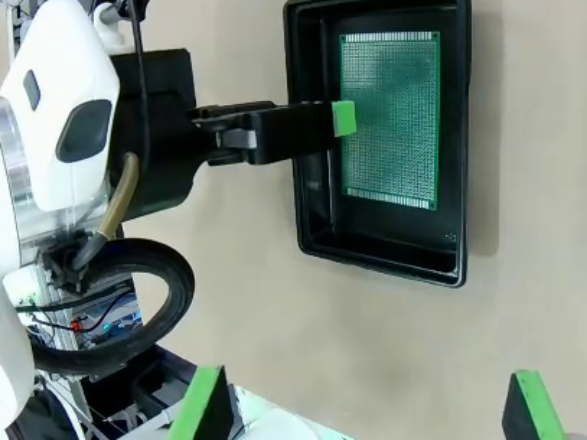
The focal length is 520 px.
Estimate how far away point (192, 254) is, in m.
0.543
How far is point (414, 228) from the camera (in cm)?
36.4
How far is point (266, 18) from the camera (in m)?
0.389
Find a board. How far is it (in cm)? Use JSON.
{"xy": [388, 116], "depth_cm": 35.0}
